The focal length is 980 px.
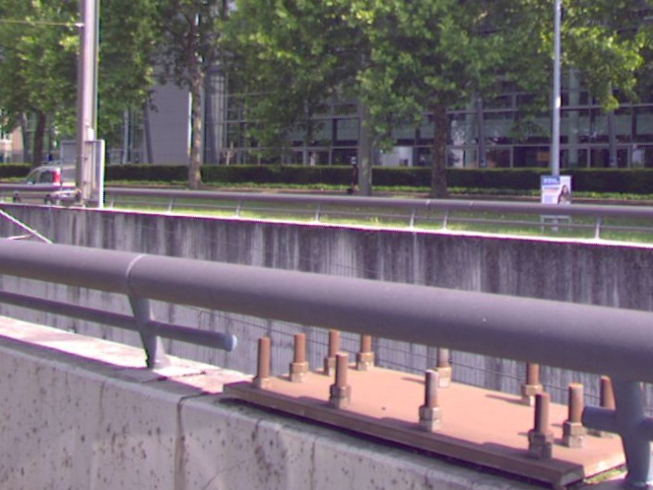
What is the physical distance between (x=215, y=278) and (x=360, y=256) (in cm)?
344

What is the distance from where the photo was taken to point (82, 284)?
19555 mm

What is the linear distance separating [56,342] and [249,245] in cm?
647

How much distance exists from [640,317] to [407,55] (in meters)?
17.4

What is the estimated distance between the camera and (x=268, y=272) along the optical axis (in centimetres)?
1542

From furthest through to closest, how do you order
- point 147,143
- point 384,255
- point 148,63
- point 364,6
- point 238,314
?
point 147,143 > point 148,63 > point 364,6 > point 238,314 > point 384,255

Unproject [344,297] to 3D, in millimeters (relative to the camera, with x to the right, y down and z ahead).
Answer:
(287, 702, 14105)

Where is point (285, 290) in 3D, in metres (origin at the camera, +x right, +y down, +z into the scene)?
(-0.58, 0.65, 15.11)

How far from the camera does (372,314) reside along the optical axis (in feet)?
44.8

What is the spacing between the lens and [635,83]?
3184cm

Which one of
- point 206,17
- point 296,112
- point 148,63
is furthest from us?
point 206,17

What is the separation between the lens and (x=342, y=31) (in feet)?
91.8

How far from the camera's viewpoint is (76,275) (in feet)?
65.1

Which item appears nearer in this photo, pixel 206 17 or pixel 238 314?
pixel 238 314

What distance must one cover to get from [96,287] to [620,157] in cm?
2989

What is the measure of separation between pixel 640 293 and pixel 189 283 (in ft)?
28.2

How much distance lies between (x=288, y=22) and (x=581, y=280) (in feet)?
64.1

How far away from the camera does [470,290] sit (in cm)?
1233

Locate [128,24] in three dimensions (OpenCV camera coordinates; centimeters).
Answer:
(-881, -969, 4511)

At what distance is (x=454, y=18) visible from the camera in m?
26.3

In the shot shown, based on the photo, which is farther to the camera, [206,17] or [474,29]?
[206,17]

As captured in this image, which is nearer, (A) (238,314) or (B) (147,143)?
(A) (238,314)

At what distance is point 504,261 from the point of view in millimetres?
11903
